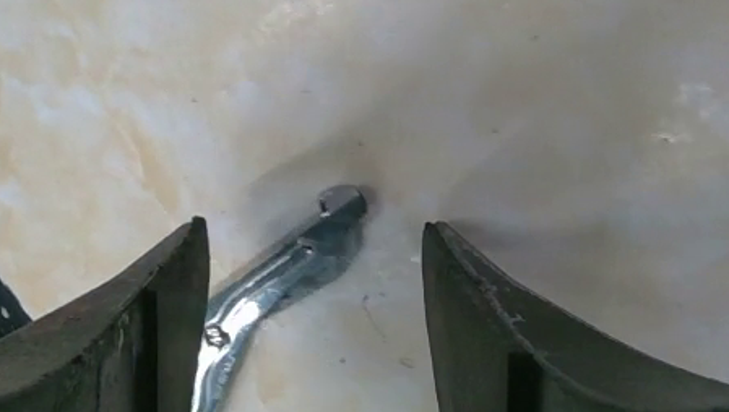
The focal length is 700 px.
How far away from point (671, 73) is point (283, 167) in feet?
0.267

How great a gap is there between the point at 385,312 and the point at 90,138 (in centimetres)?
8.3

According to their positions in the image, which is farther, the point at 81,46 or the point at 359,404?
the point at 359,404

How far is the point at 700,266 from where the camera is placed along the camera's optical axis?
0.143m

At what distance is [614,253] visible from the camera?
0.479ft

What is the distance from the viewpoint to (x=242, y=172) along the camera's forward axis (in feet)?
0.527

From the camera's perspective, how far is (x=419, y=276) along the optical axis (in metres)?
0.160

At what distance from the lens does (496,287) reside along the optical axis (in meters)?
0.107

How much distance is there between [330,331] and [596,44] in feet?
0.294

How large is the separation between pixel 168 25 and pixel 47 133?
0.047 meters

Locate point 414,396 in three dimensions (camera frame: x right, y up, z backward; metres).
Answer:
(0.012, -0.045, -0.174)

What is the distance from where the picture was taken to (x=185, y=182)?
0.166m

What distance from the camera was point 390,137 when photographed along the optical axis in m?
0.148

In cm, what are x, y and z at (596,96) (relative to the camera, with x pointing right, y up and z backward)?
(4.4, 2.1, -13.4)

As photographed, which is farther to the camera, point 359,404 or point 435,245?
point 359,404

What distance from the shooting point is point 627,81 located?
0.432 ft

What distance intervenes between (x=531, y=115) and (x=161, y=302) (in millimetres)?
78

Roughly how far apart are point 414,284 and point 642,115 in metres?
0.060

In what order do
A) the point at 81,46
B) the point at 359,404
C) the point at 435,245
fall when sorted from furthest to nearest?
the point at 359,404 > the point at 81,46 > the point at 435,245

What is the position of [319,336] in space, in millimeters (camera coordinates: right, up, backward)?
(-11, -31, -174)

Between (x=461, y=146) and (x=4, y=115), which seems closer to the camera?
(x=461, y=146)

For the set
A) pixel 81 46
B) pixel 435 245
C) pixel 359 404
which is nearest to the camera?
pixel 435 245

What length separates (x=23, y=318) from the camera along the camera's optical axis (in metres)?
0.201
